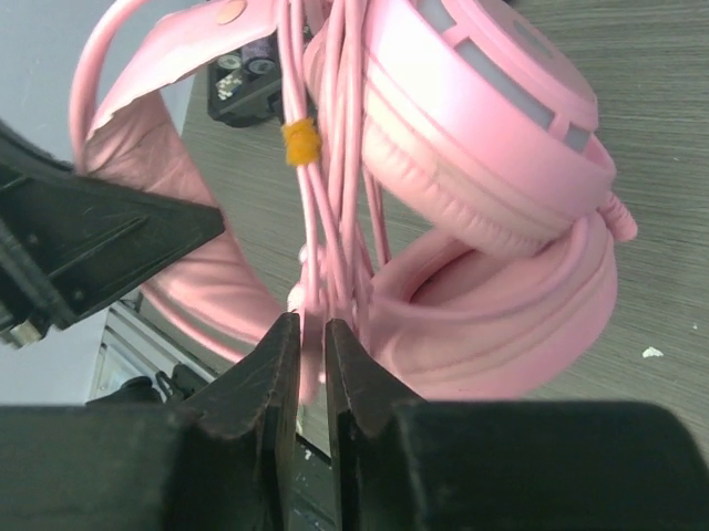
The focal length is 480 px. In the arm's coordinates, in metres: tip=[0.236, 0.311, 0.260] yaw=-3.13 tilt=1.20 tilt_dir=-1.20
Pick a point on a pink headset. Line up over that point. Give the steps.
Pink headset: at (458, 118)
Where the gripper would land: (310, 329)
Gap right in the picture ~ 0.054 m
Gap up in the picture ~ 0.051 m
Picture right, in the arm's axes = (cos(yaw), sin(yaw)) = (cos(-3.13), sin(-3.13)) = (-1.000, -0.012)
Picture up, in the arm's axes = (-sin(yaw), cos(yaw)) = (0.012, -1.000)
Move = gap right * picture right + gap up * picture up = 0.054 * (-1.000, -0.012) + 0.051 * (0.012, -1.000) = (-0.053, -0.052) m
Goal = tip + move = (0.236, 0.311) + (-0.053, -0.052) = (0.183, 0.259) m
Length of the move = sqrt((-0.053)**2 + (-0.052)**2) = 0.074 m
Lined up before moving (within 0.02 m)? 0.074 >= 0.02, so no
